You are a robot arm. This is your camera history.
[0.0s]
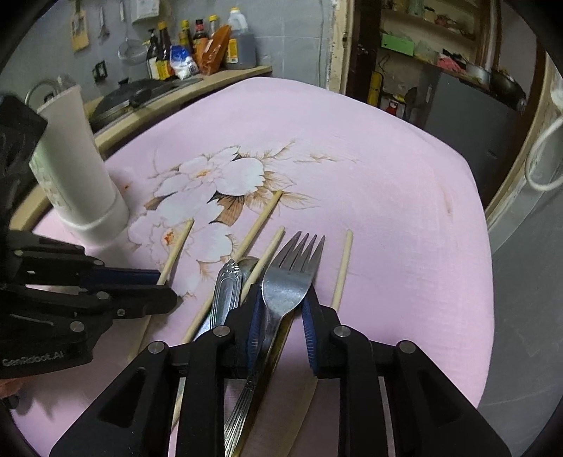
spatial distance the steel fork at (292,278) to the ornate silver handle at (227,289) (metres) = 0.039
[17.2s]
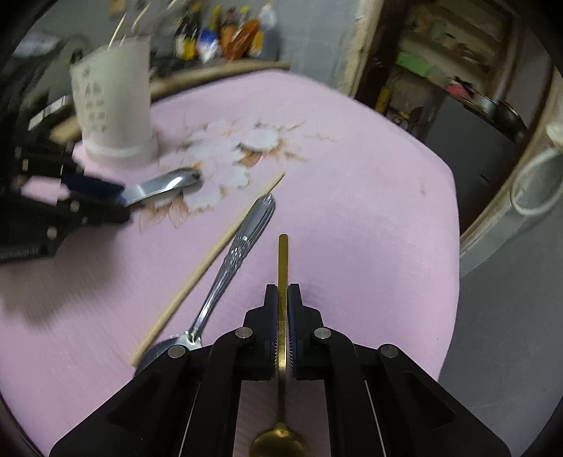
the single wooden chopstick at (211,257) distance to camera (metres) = 0.134
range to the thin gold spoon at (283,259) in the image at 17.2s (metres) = 0.137
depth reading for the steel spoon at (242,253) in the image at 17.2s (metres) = 0.139
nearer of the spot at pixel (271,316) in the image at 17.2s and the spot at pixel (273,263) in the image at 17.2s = spot at pixel (271,316) in the image at 17.2s
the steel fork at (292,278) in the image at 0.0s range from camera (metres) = 0.115
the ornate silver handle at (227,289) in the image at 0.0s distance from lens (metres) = 0.121
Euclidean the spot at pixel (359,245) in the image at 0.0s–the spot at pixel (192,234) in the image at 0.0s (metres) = 0.119
